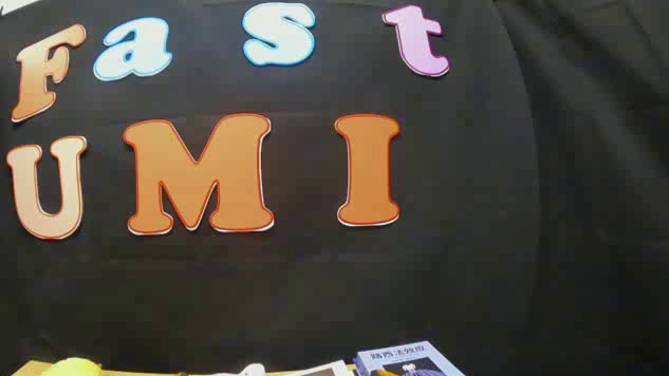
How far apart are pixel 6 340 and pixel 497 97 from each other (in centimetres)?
171.2

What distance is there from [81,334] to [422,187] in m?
1.02

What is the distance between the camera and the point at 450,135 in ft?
2.94

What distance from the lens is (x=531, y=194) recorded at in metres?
0.90

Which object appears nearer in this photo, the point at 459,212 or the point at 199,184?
the point at 199,184

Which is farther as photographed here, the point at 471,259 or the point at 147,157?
the point at 471,259

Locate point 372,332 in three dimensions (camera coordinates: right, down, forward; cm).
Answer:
(10.9, 41.6, 81.2)

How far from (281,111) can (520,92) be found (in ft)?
2.36

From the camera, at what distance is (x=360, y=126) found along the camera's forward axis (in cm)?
84.8

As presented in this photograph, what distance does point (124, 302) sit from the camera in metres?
0.70

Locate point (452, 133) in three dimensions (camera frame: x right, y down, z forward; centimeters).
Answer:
(32.3, -17.5, 89.8)

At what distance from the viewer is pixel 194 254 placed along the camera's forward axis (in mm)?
748

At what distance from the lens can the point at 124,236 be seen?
2.353 ft

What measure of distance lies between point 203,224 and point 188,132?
25.7 cm

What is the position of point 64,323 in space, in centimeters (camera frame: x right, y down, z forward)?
(-72.5, 40.4, 65.9)

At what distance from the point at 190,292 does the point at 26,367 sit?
0.60 metres

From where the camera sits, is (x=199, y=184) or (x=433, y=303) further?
(x=433, y=303)

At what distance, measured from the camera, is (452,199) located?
0.88 m

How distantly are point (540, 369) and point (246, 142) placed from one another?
1.14 m

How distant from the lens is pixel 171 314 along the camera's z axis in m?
0.72

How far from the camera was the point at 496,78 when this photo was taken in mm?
914
